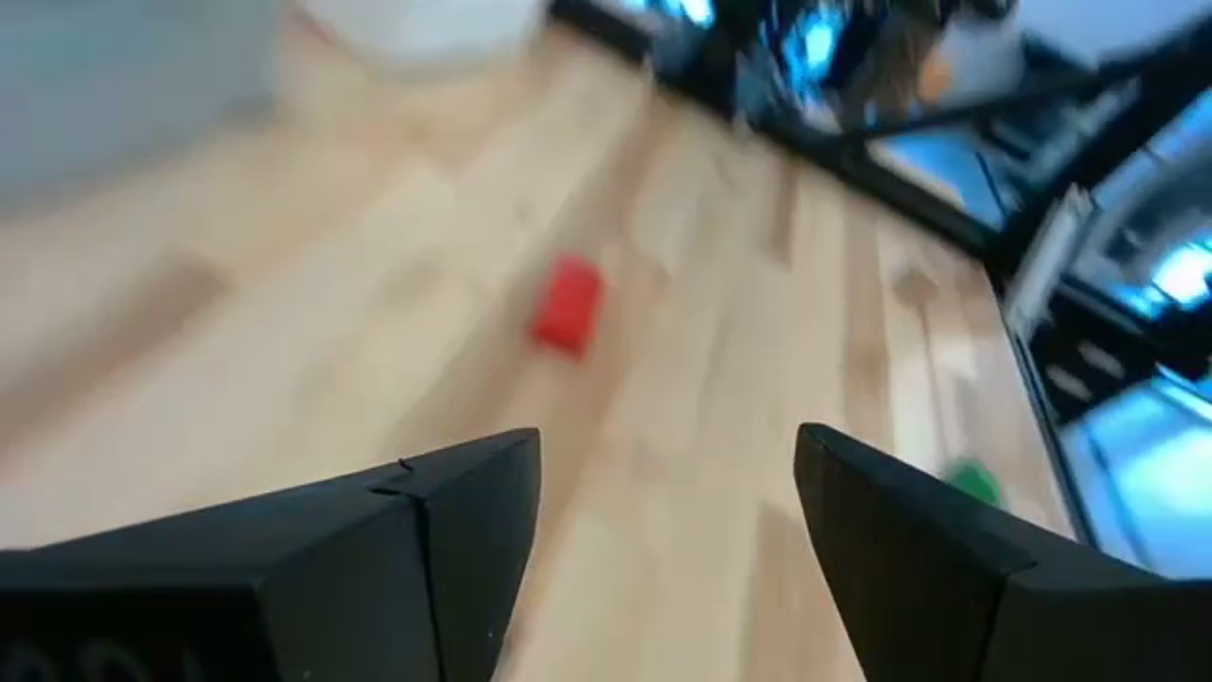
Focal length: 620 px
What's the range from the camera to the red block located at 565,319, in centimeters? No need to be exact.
Maybe 32 centimeters.
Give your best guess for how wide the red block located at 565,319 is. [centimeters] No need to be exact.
I'd say 3 centimeters.
